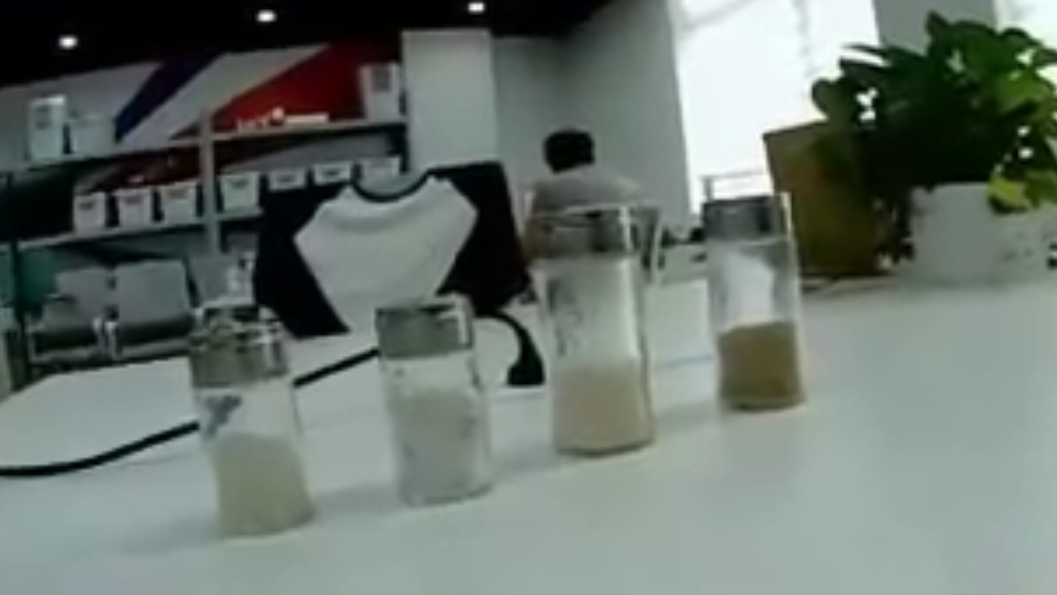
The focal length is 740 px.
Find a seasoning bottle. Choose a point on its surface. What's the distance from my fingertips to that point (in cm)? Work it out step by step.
Where the fingertips would meet: at (575, 586), depth ≈ 12.4 cm
Seasoning bottle: at (439, 411), depth ≈ 30.3 cm
Forward = object depth − fingertip depth = 30.3 − 12.4 = 17.9 cm
Right of the fingertips ≈ -6.1 cm
Down from the fingertips ≈ -0.5 cm
Distance = √(forward² + right² + down²) = √(17.9² + (-6.1)² + (-0.5)²) = 18.9 cm
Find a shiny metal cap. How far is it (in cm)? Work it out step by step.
Pixel: (414, 327)
Edge pixels: (376, 335), (469, 320)
Size in pixels = √((469 − 376)² + (335 − 320)²) = 94 px
True size ≈ 4.1 cm
Depth = focal length × true size ÷ size in pixels = 740 × 4.1 ÷ 94 = 32.3 cm
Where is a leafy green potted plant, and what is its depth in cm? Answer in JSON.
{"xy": [943, 131], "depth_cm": 83.0}
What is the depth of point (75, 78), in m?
4.15
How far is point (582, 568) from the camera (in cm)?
23.5
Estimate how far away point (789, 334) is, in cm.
40.2
